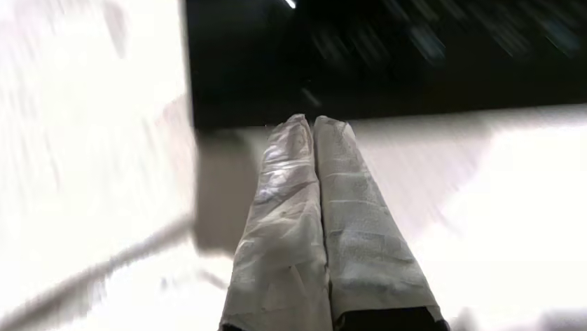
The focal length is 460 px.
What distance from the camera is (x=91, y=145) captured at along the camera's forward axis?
21.6 cm

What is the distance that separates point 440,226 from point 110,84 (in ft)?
0.61

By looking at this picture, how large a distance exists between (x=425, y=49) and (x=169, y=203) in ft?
0.51

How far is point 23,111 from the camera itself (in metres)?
0.21

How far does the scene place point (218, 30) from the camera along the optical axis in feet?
0.74

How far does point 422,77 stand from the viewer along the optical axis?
0.25 meters

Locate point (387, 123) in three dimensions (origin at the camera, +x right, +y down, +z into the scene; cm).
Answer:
(5.0, -2.2, 24.4)

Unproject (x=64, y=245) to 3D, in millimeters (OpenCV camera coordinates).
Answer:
(-110, 39, 212)

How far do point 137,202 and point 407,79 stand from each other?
0.15m

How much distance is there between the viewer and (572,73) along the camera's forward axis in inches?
10.32

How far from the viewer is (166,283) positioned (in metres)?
0.22

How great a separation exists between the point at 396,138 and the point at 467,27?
0.07m

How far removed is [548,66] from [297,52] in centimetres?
14.2

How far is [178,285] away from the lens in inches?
8.72

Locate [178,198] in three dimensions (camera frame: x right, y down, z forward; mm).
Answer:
(-57, 16, 223)

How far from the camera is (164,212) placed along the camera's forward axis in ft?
0.73

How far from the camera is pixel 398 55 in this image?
0.799 ft
